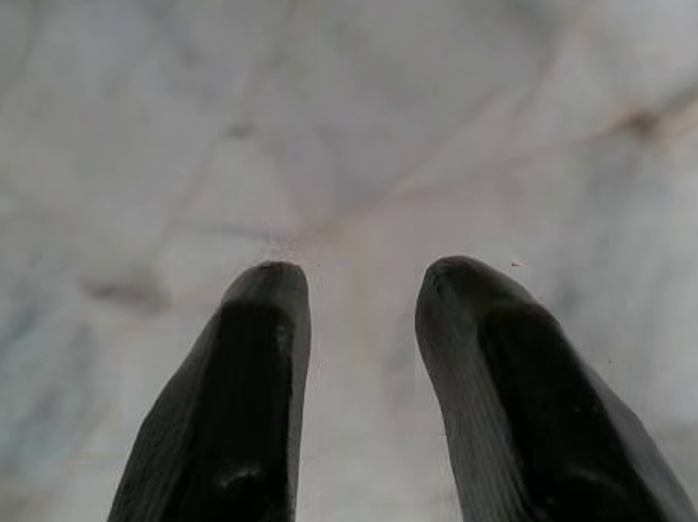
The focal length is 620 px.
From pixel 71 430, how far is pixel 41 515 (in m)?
0.118

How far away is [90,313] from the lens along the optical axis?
792mm

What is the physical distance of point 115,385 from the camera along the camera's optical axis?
0.783 metres

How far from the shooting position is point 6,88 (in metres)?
0.850

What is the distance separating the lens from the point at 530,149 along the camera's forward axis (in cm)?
77.9

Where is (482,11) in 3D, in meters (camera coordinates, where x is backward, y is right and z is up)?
(-0.810, 0.176, 0.330)

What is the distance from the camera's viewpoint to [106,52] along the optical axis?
2.749ft

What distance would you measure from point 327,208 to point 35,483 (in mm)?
523

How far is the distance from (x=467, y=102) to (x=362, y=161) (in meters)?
0.155

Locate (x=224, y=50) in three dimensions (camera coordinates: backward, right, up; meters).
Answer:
(-0.818, -0.168, 0.285)

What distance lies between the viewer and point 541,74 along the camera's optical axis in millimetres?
796

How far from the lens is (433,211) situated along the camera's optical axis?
77.6 centimetres

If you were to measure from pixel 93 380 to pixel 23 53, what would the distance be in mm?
478

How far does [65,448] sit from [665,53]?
92.7cm

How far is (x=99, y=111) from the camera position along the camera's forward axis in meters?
0.826

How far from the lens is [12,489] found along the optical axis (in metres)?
0.797

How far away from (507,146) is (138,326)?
1.717 feet

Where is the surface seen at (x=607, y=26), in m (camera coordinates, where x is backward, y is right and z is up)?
(-0.805, 0.337, 0.306)
